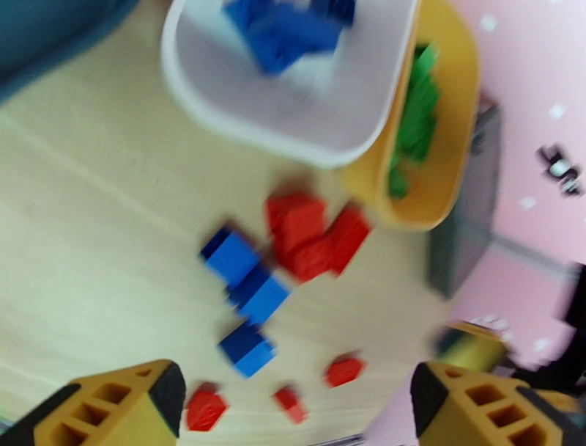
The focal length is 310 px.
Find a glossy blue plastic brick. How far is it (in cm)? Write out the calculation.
Pixel: (259, 295)
Opposite edges: (239, 315), (276, 279)
Size in the image = sqrt((276 - 239)^2 + (315 - 279)^2) = 52 px
Real size: about 4.1 cm
Depth = focal length * real size / size in the image = 310 * 4.1 / 52 = 24.4 cm
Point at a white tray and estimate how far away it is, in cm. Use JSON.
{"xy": [320, 115], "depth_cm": 23.5}
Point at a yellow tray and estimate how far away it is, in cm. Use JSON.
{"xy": [430, 199], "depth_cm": 34.1}
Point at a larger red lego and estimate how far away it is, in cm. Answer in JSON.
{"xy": [206, 406], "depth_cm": 26.1}
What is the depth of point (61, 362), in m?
0.173
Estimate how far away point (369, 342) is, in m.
0.463
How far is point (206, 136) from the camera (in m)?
0.201
